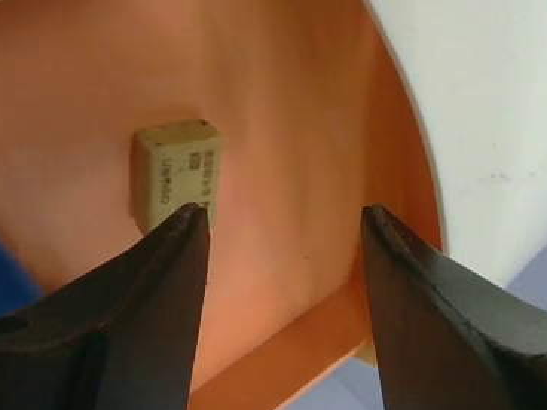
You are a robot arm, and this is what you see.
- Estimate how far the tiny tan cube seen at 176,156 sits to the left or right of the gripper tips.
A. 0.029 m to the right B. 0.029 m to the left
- B. 0.029 m to the left
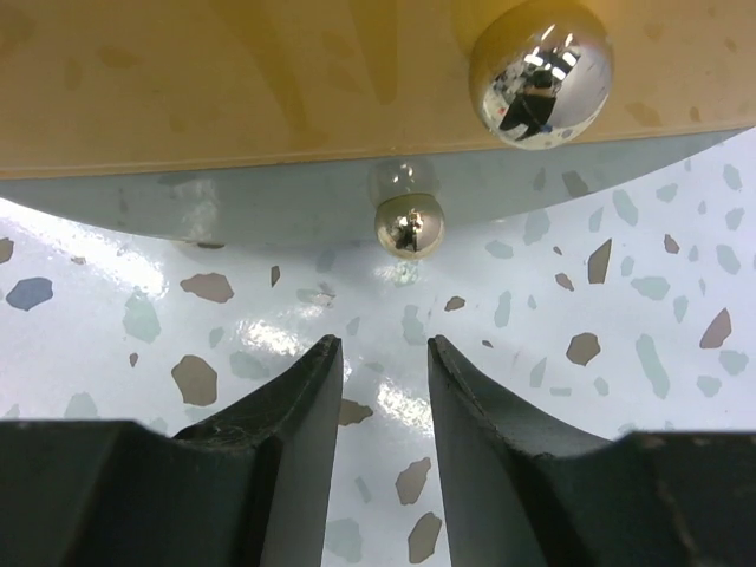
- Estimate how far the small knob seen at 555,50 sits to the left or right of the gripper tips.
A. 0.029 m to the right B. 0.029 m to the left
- A. 0.029 m to the right
